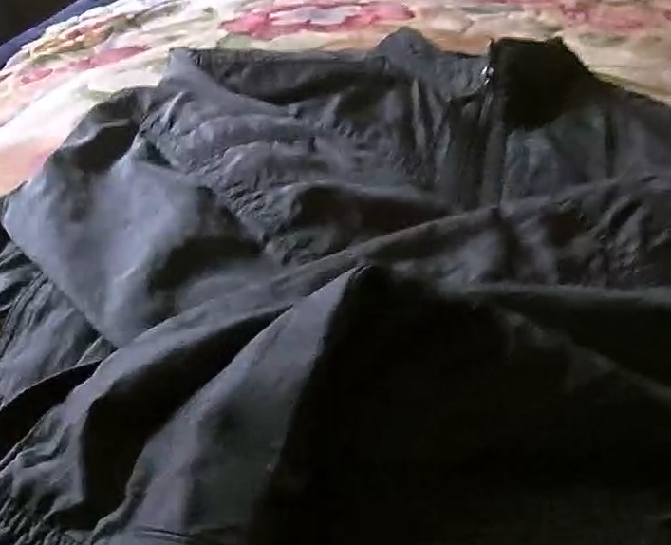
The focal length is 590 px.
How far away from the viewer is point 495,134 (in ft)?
1.348

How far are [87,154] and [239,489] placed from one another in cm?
30.0

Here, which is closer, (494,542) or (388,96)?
(494,542)

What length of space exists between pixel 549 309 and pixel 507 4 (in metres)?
0.710

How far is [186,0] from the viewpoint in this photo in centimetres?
82.7

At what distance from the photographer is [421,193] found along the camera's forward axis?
13.10 inches

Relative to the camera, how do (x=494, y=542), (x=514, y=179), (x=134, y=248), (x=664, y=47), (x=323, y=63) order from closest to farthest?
1. (x=494, y=542)
2. (x=134, y=248)
3. (x=514, y=179)
4. (x=323, y=63)
5. (x=664, y=47)

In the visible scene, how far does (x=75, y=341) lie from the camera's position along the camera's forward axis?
25.2 cm

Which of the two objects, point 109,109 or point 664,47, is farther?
point 664,47

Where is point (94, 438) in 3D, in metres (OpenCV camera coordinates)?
(-0.070, 0.047, 0.165)

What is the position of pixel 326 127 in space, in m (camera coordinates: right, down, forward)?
(-0.003, -0.098, 0.408)

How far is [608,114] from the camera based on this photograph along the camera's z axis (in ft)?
1.401

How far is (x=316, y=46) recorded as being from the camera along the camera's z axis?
59.8 cm

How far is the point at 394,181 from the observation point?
0.353 metres

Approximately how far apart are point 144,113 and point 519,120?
0.863ft

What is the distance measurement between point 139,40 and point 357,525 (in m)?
0.686

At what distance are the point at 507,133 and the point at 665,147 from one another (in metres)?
0.119

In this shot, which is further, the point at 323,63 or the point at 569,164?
the point at 323,63

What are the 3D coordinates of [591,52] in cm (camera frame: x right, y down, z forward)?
(28.1, -25.1, 59.1)

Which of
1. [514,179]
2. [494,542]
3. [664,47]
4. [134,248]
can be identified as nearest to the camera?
[494,542]

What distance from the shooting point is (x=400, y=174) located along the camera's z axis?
1.204 ft

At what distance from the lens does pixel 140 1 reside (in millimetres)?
870

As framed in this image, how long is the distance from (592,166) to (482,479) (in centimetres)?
27.1
